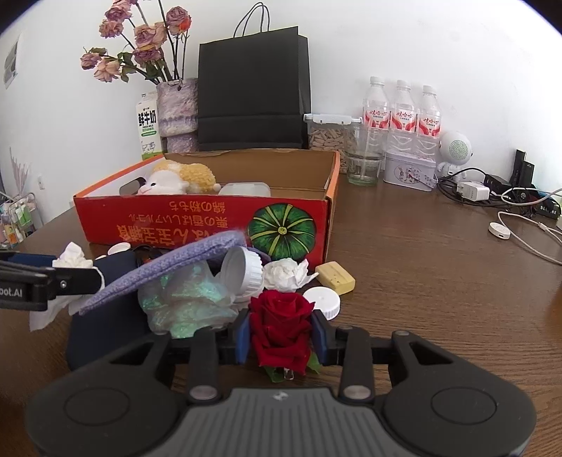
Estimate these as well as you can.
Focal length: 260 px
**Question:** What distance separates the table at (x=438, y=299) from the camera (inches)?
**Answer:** 7.9

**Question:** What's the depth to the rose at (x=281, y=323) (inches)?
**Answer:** 4.7

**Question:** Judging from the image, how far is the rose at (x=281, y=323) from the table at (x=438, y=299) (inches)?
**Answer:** 6.4

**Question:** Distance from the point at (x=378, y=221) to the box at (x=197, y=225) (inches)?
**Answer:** 9.1

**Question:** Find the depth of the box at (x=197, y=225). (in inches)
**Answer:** 9.3

